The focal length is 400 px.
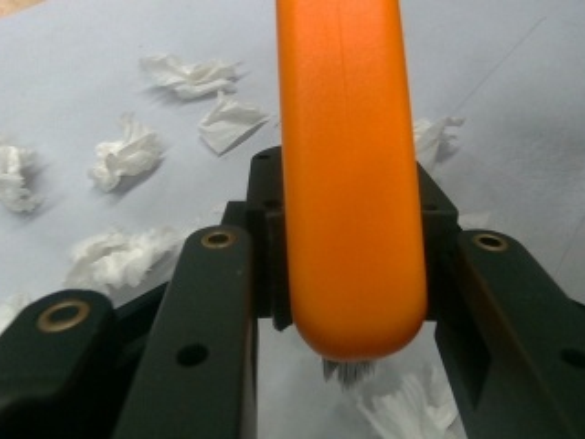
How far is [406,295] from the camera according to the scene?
0.242ft

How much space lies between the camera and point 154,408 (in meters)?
0.048

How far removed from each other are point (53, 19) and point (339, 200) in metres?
0.312

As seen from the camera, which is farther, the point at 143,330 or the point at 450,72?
the point at 450,72

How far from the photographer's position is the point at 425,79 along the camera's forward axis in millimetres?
267

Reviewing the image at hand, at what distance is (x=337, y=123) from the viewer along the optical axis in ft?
0.258

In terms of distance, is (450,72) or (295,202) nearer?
(295,202)

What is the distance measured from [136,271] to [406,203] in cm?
13.9

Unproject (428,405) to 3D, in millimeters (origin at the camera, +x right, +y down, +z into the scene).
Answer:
(52, 71, 149)

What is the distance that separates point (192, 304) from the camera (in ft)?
0.210

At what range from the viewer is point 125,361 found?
0.066 meters

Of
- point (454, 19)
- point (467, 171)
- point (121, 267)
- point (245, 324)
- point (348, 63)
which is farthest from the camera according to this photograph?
point (454, 19)

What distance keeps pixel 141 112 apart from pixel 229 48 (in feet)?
0.268

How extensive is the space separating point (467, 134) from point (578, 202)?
0.233ft

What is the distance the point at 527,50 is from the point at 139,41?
283 mm

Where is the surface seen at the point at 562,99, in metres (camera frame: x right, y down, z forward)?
(0.182, -0.081, 0.259)

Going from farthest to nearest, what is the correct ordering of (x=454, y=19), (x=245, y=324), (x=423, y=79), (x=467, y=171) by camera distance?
1. (x=454, y=19)
2. (x=423, y=79)
3. (x=467, y=171)
4. (x=245, y=324)

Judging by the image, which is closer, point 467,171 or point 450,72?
point 467,171

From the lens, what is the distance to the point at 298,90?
0.080 meters

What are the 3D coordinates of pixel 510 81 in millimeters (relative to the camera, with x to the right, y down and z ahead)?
(152, -96, 269)

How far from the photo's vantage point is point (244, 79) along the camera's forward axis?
25.7cm

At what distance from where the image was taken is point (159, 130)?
22.9 cm

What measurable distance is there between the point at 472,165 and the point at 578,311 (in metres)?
0.179
